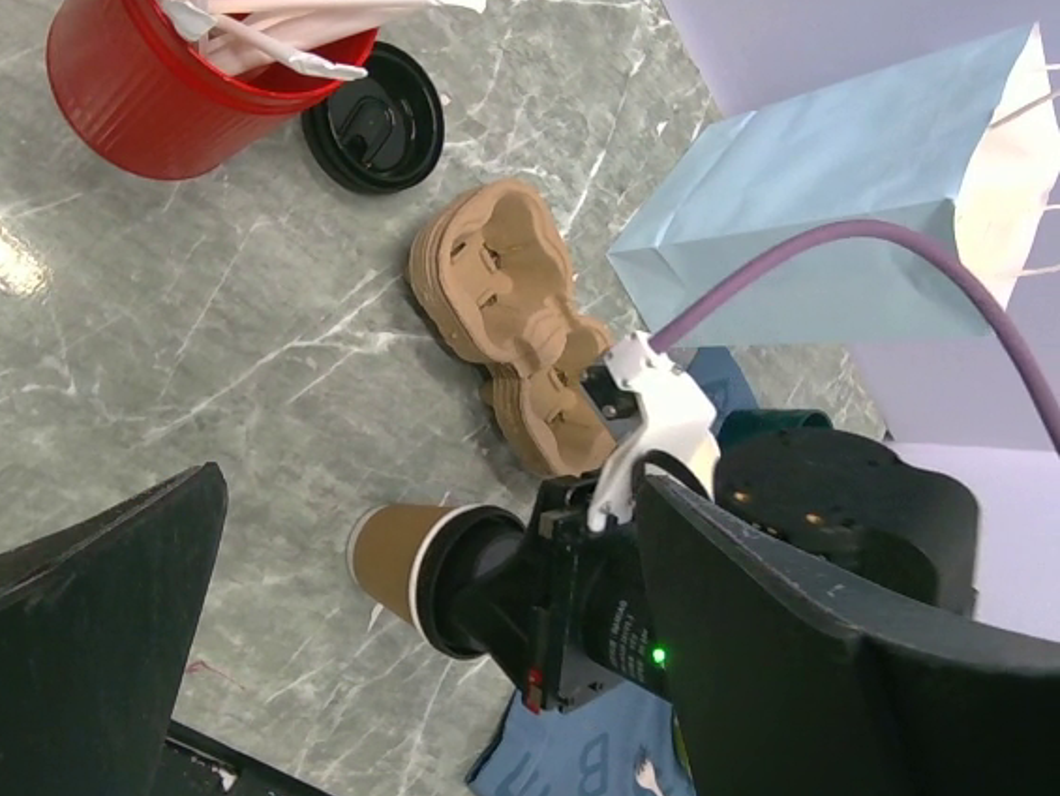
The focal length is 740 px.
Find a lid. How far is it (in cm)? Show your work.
Location: (374, 134)
Edge pixels: (332, 175), (431, 81)
Size in pixels = √((431 - 332)² + (175 - 81)²) = 137 px
Physical size ≈ 9.0 cm
Depth = focal length × physical size / size in pixels = 740 × 9.0 / 137 = 48.6 cm
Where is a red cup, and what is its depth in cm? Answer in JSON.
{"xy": [136, 91], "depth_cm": 31.0}
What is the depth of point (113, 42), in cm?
29.2
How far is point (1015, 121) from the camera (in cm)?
48.7
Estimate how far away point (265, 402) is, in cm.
44.8
